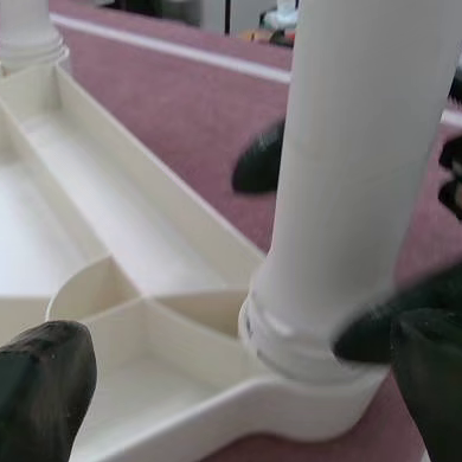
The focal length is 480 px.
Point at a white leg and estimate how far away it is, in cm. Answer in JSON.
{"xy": [374, 59], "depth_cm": 10.5}
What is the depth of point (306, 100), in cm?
11.8
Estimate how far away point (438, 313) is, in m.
0.094
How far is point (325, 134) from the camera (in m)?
0.118
